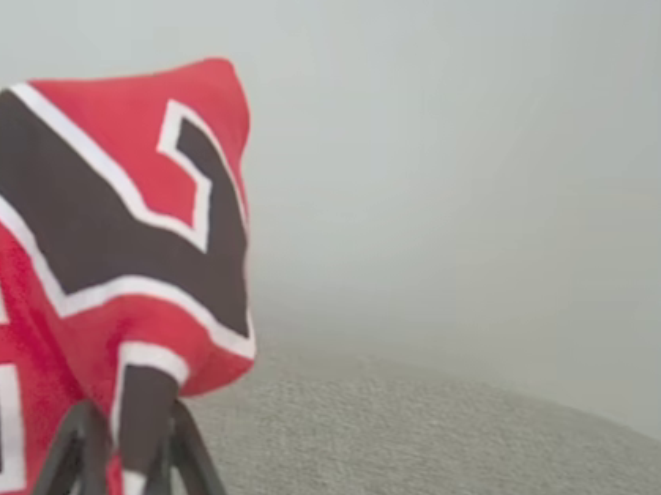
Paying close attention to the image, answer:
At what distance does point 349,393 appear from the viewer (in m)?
0.29

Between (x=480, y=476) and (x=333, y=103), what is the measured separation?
0.19 m

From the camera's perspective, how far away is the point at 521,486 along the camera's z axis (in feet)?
0.96

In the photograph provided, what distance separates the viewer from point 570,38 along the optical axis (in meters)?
0.38

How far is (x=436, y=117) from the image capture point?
0.40m

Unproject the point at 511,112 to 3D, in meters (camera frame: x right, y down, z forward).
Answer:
(0.080, -0.059, 0.400)

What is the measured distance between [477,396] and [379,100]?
0.477ft

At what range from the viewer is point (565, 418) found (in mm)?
358

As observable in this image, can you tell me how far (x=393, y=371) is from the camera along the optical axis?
327mm

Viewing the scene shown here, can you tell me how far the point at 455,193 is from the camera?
1.379 feet

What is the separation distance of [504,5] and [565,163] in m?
0.08

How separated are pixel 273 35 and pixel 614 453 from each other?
23.5 centimetres

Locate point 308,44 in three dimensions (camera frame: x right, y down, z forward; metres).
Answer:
(-0.012, -0.089, 0.374)

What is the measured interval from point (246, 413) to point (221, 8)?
193 mm

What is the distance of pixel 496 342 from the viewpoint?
472 millimetres

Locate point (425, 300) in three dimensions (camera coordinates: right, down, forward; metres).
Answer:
(0.051, 0.030, 0.453)

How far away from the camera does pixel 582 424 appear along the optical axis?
360 millimetres
